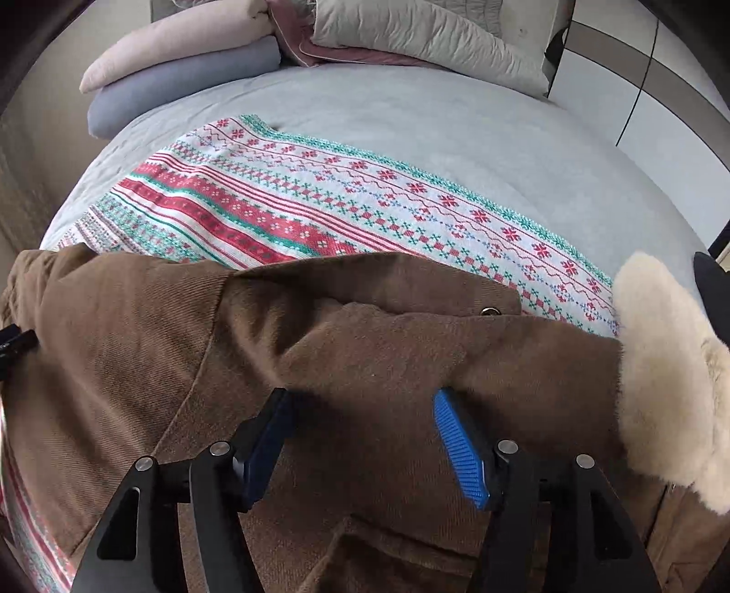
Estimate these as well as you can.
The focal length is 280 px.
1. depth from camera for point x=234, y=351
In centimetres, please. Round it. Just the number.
12
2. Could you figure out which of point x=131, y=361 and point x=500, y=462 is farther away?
point x=131, y=361
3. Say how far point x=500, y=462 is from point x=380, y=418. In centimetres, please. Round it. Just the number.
5
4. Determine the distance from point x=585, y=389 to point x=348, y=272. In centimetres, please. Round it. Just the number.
13
